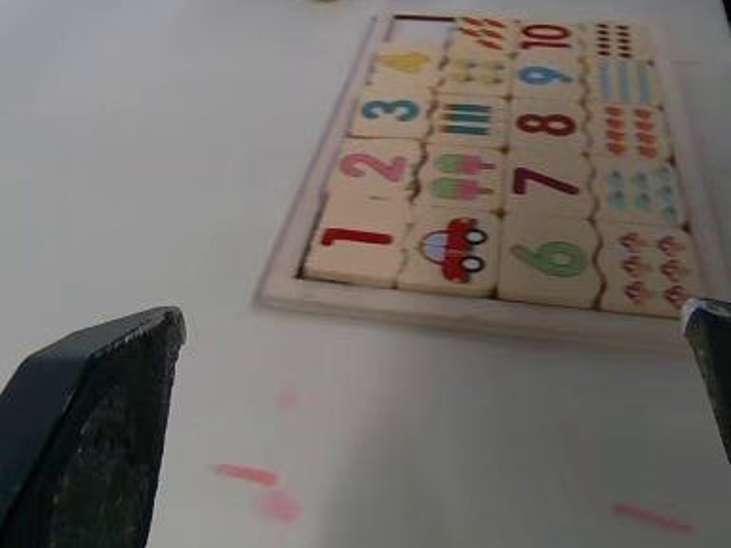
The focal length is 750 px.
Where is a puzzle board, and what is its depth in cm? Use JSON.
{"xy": [503, 183], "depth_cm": 25.5}
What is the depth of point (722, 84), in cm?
30.8
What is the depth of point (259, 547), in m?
0.162
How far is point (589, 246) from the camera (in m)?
0.228
